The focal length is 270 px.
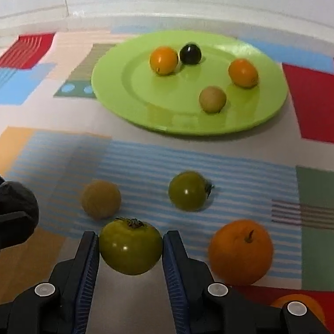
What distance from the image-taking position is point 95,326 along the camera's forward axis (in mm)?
138

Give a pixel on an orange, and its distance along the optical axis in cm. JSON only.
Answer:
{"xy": [241, 251], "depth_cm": 14.0}

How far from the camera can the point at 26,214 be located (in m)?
0.12

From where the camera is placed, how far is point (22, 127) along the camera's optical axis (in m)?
0.25

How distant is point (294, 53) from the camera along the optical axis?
33.7cm

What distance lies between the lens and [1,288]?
0.15 m

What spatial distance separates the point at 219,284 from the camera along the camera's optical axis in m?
0.08

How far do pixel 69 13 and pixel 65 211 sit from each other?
1.172ft

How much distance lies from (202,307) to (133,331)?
0.09 meters

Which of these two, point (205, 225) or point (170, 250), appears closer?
point (170, 250)

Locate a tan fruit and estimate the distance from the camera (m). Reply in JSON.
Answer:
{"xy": [100, 199], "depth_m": 0.176}

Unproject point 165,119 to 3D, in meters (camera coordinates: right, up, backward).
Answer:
(0.000, 0.042, -0.237)

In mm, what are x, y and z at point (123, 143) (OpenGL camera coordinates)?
(-38, 21, -237)

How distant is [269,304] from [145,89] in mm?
234

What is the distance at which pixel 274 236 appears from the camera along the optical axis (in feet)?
0.58

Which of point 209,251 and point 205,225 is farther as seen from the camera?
point 205,225

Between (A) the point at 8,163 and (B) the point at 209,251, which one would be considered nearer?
(B) the point at 209,251

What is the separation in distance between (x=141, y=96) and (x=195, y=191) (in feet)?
0.46

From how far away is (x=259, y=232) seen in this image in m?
0.15

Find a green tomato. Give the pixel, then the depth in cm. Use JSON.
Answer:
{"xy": [131, 246], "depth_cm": 10.7}
